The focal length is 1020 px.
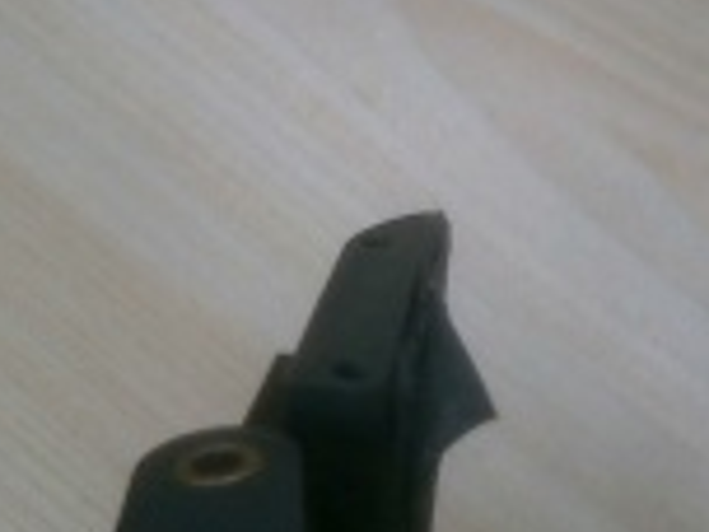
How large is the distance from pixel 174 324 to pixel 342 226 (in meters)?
0.031

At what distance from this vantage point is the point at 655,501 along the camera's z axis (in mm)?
145

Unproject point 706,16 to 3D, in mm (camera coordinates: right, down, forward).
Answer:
(60, -43, 165)

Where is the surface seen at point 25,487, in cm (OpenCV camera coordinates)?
(-4.9, 3.4, 16.6)

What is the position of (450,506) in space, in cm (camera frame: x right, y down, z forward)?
(1.5, 3.6, 15.2)

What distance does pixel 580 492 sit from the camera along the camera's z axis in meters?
0.148

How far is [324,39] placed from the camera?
0.585 feet

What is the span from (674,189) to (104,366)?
9.5 cm

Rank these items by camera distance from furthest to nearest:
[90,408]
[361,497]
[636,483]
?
[90,408] > [636,483] > [361,497]

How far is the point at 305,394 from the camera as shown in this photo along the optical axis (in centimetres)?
7.4

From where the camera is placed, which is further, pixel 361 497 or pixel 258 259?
pixel 258 259

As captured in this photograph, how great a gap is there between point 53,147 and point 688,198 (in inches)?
4.24

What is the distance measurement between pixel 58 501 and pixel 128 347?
2.5 cm

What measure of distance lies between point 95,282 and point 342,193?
43 mm

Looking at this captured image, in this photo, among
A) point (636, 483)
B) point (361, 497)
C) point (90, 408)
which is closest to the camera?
point (361, 497)

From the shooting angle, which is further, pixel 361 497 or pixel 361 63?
pixel 361 63

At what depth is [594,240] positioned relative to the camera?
158 mm

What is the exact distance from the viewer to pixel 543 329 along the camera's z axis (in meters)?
0.156

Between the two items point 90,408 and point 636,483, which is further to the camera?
point 90,408

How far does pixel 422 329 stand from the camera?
8.6 centimetres

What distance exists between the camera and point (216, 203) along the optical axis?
173 millimetres

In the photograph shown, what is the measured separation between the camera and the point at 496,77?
170mm

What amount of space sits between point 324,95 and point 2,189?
0.057 m
